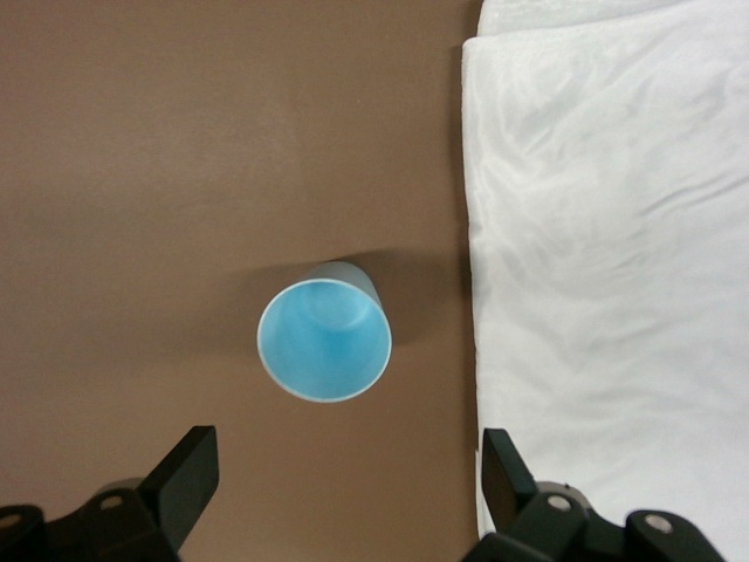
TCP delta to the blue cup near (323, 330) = left 1.2 inches, up 0.5 inches, forward 7.1 inches
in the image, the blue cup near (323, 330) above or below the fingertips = above
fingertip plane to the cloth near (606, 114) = 5.7 inches
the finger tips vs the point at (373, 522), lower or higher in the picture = higher
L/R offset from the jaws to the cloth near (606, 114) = right 6.3 inches
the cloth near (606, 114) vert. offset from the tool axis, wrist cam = up 6.4 inches
